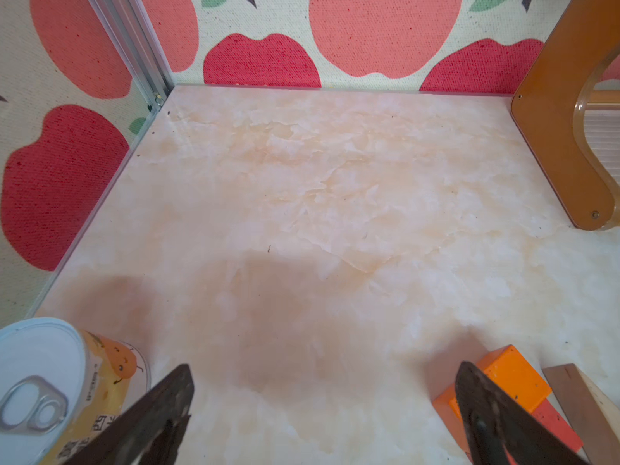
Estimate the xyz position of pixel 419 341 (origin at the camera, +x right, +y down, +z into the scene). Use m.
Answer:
(0.083, 0.078, 0.196)

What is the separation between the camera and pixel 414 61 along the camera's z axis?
361 millimetres

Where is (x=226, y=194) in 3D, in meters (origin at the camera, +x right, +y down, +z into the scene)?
(-0.087, -0.038, 0.276)

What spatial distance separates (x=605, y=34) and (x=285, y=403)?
383 millimetres

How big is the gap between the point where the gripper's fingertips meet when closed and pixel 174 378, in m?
0.05

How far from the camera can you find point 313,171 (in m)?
0.29

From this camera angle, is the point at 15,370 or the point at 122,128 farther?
the point at 122,128

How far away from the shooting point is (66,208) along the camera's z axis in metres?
0.30

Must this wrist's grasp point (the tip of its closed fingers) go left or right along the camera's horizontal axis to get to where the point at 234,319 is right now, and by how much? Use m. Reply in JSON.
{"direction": "left", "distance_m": 0.064}

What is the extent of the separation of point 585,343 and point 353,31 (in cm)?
39.4

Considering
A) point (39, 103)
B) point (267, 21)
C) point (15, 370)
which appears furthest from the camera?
point (267, 21)

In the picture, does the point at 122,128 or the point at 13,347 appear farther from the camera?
the point at 122,128

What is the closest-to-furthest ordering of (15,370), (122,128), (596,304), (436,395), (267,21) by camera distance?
(15,370)
(436,395)
(596,304)
(267,21)
(122,128)

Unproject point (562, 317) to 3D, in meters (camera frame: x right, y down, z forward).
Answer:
(0.201, 0.063, 0.199)

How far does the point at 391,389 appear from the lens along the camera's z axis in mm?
182

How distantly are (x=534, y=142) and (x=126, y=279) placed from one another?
0.44 m

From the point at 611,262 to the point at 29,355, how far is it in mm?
427

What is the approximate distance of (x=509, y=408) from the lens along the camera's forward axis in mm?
69

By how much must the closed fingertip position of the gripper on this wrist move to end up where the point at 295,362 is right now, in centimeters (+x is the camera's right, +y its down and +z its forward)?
(-1.4, 4.1, 9.8)

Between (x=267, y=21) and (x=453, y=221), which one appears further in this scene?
(x=267, y=21)

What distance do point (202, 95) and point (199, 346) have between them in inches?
12.39

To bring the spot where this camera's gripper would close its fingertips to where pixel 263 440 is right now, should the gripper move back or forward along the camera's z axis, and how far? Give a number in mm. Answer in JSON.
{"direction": "forward", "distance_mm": 76}

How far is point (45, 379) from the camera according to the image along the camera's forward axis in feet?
0.47

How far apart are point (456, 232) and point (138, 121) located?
1.474 feet

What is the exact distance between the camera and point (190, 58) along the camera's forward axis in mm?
390

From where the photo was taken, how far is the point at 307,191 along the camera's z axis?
274 millimetres

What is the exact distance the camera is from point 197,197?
0.28 meters
